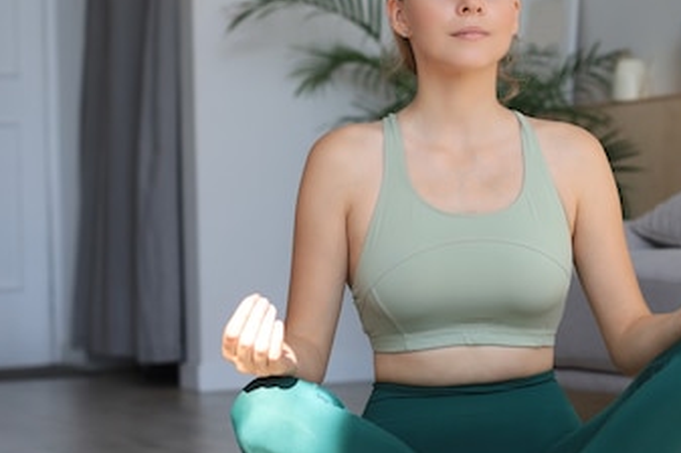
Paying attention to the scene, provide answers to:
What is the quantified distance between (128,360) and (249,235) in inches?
46.5

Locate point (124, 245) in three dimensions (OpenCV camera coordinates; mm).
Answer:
(-709, 63, 5724)

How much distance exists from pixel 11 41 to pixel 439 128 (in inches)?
176

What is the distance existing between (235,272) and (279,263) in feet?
0.48

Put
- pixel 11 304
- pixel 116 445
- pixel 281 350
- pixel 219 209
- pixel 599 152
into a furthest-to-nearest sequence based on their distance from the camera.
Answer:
pixel 11 304 → pixel 219 209 → pixel 116 445 → pixel 599 152 → pixel 281 350

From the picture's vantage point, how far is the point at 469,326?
2.18 m

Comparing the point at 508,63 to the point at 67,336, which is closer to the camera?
the point at 508,63

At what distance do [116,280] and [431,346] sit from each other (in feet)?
11.9

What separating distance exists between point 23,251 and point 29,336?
32 cm

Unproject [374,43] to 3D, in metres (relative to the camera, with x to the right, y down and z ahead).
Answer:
(0.11, -0.58, 5.45)

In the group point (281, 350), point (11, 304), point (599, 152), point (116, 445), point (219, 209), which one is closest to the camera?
point (281, 350)

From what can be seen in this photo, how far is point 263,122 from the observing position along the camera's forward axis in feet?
17.5

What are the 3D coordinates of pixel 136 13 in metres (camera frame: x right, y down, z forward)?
(-0.66, -0.69, 5.69)

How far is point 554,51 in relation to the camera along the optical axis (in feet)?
17.7

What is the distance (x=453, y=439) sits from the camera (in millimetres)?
2154

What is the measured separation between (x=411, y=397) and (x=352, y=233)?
0.74 ft

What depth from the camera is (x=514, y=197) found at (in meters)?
2.23

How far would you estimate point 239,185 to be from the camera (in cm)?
531

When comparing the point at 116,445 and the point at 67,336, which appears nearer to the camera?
the point at 116,445

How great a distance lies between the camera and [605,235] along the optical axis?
2293mm

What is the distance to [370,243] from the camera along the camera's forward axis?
2208 mm

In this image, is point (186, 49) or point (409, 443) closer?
point (409, 443)

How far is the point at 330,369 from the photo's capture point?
536cm
